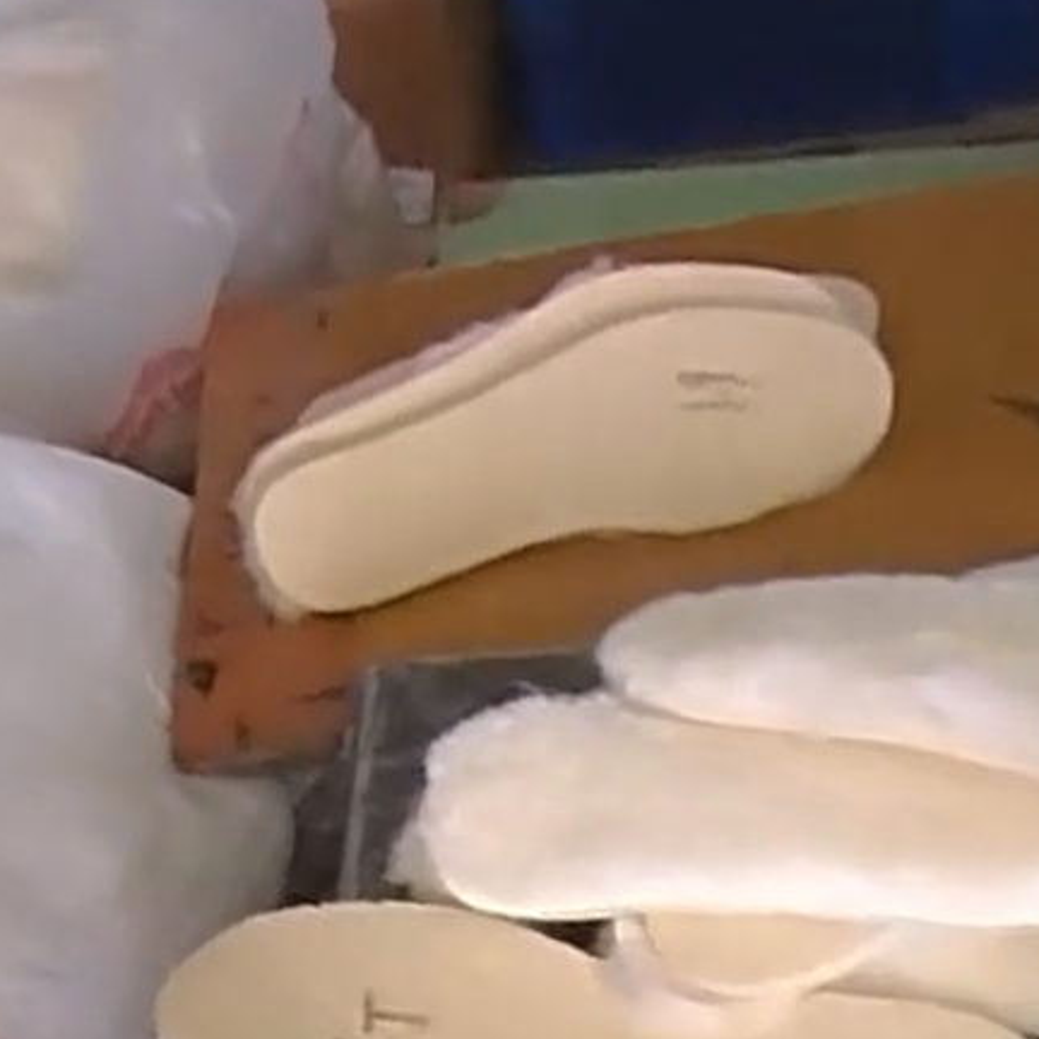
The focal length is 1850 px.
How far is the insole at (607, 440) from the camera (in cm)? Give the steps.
Opposite edges: (235, 498), (883, 349)
Actual span ~ 29.5 cm
Span in the image = sqrt((883 - 235)**2 + (498 - 349)**2) = 665 px
Distance = focal length * actual span / span in the image = 1850 * 29.5 / 665 = 82.1 cm
